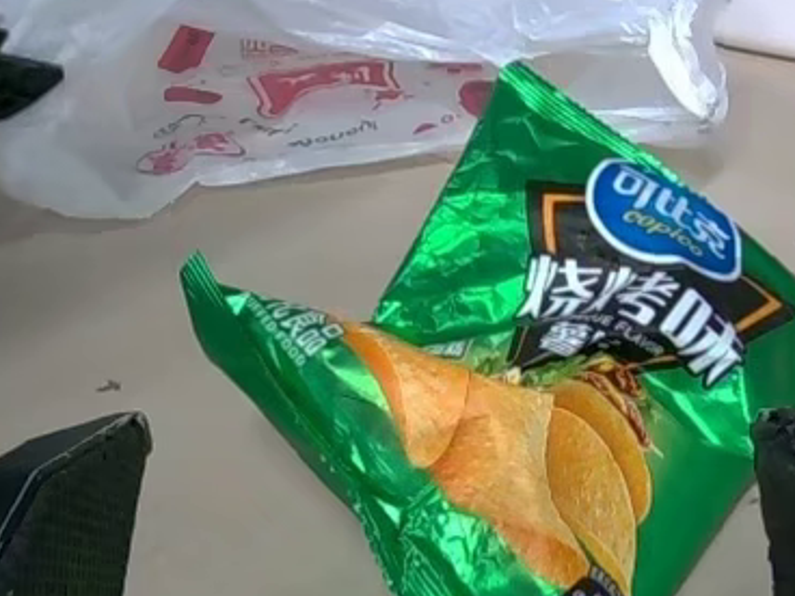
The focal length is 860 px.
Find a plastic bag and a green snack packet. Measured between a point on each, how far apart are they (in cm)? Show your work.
Plastic bag: pixel (240, 37), depth ≈ 38.7 cm
Green snack packet: pixel (530, 428), depth ≈ 19.2 cm
Offset in the image plane ≈ 19.0 cm
Depth offset = 38.7 - 19.2 = 19.5 cm
Straight-line distance = sqrt(offset in the image plane^2 + depth offset^2) = sqrt(19.0^2 + 19.5^2) = 27.2 cm
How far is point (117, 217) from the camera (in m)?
0.398
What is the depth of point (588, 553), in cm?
18.3
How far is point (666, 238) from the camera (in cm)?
23.9
